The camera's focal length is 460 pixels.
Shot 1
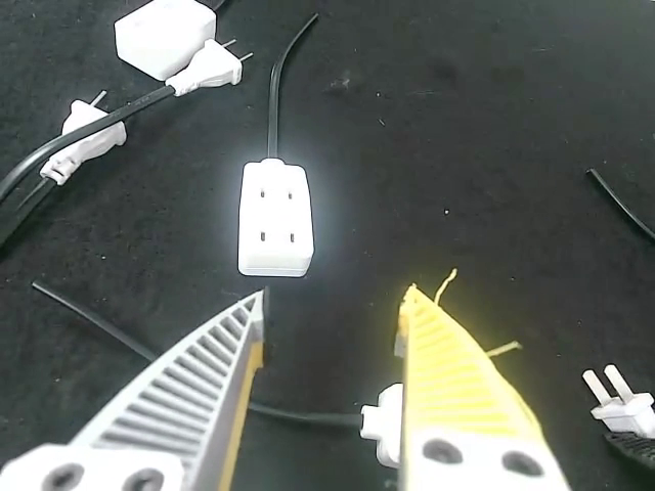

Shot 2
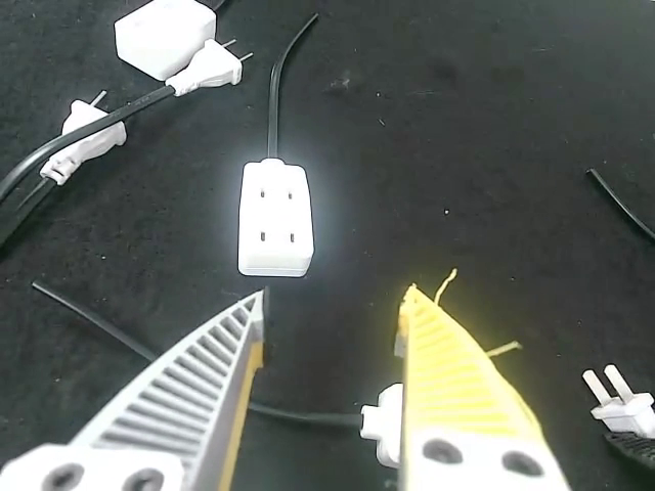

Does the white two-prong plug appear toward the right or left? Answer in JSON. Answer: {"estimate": "right"}
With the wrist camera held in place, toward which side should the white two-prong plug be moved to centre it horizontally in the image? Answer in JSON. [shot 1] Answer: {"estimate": "left"}
